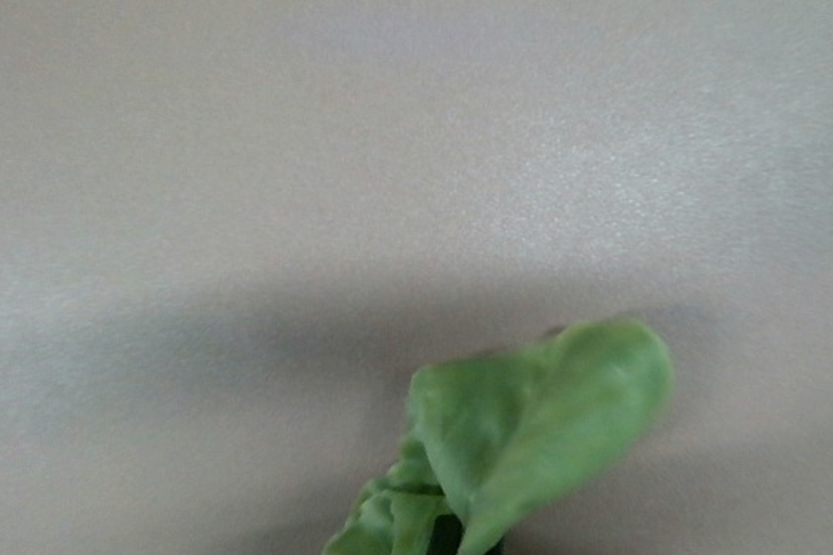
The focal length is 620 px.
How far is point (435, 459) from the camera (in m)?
0.149
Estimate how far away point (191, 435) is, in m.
0.166
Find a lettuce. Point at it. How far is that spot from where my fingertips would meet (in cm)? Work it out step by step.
Where the fingertips would meet: pixel (469, 547), depth ~ 16.4 cm
Lettuce: pixel (512, 427), depth ~ 14.8 cm
Forward = object depth - fingertip depth = 14.8 - 16.4 = -1.6 cm
Right of the fingertips ~ 1.1 cm
Down from the fingertips ~ -3.5 cm
Total distance = sqrt(forward**2 + right**2 + down**2) = sqrt((-1.6)**2 + 1.1**2 + (-3.5)**2) = 4.0 cm
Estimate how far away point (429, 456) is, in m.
0.151
